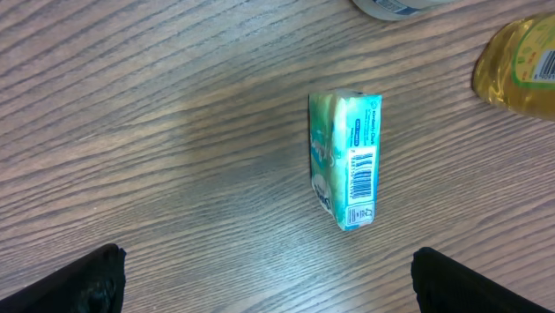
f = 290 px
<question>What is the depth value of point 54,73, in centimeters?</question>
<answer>Point 54,73 is at a depth of 17.6cm.</answer>
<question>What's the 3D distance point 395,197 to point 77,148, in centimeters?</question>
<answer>The distance separating point 395,197 and point 77,148 is roughly 23.0cm.</answer>
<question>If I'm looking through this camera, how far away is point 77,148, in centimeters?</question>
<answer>The distance from the camera to point 77,148 is 19.0cm.</answer>
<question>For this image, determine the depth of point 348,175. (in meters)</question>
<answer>Point 348,175 appears at a camera distance of 0.155m.</answer>
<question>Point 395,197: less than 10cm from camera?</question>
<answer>no</answer>
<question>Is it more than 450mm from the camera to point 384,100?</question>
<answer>no</answer>
